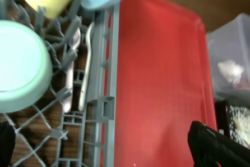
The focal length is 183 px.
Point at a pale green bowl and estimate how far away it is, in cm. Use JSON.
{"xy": [0, 66], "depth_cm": 20.0}
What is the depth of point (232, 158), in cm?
6.4
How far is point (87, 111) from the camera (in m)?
0.305
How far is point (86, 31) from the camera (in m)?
0.330
